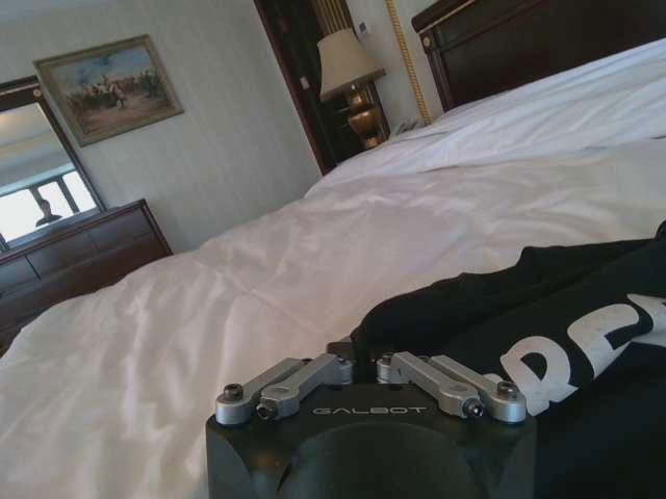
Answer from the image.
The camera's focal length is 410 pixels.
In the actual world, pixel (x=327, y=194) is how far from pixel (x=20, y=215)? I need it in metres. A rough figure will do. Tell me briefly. Just about 2.6 metres.
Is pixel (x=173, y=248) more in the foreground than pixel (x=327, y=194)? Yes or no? no
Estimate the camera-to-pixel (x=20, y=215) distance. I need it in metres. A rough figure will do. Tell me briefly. 2.7 metres from the camera.
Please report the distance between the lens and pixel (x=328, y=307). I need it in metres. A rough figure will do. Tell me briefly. 0.5 metres, roughly.
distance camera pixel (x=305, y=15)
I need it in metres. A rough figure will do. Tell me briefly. It's about 3.1 metres away.
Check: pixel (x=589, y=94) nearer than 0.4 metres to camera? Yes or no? no
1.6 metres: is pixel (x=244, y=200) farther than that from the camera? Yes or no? yes
